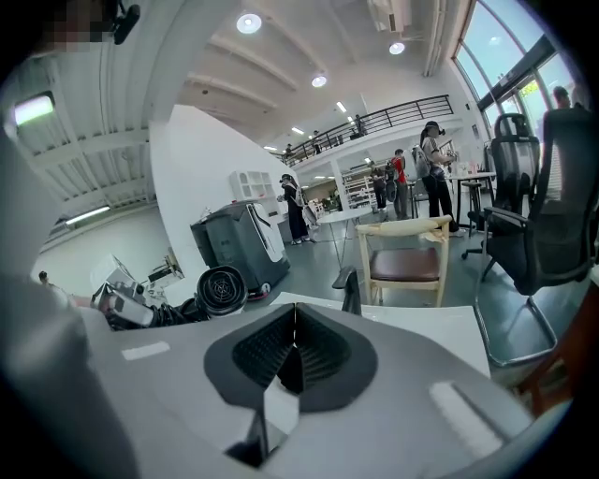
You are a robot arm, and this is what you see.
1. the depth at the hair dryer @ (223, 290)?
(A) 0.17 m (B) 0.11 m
A
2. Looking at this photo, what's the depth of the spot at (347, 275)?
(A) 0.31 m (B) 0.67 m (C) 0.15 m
A
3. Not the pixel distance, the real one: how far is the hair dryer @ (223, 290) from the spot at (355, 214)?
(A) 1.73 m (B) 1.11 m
B
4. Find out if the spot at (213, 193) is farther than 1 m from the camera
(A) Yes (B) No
A
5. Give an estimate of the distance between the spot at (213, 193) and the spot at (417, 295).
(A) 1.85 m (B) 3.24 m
B
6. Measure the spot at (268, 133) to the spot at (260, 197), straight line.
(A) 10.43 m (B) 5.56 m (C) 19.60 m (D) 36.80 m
B
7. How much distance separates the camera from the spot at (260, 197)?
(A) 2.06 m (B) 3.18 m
B
